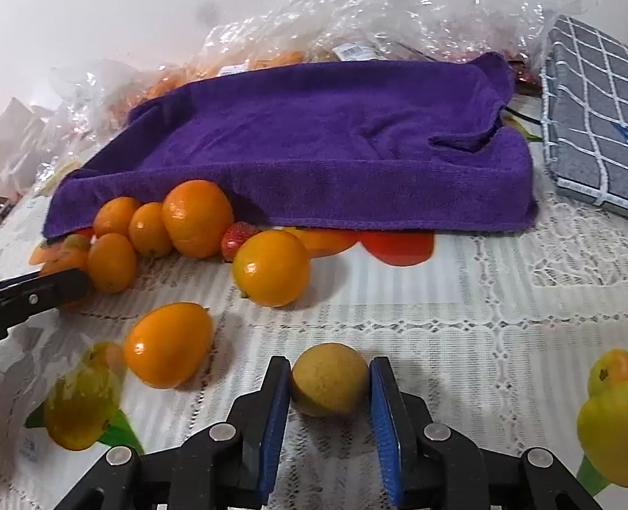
Prompt: Tell me how far into the scene pixel <215, 473> sits, measured from the camera.
Response: about 6.0 centimeters

Prompt: Out of pixel <451, 411> and pixel <334, 128>, which one is the farther away?
Response: pixel <334, 128>

Prompt: Looking at this photo, what's the depth of pixel <147, 394>?
Response: about 13.3 centimeters

Prompt: Which one is more distant from the lens: pixel <481, 189> or pixel <319, 448>?
Response: pixel <481, 189>

Prompt: How far off is pixel <188, 174> from whoever took this picture?
Response: about 19.1 centimeters

Prompt: Let me check the distance from pixel <481, 189> to pixel <215, 473>.
Response: about 15.2 centimeters

Prompt: how far pixel <147, 394> from pixel <334, 128>
Response: about 22.7 centimeters

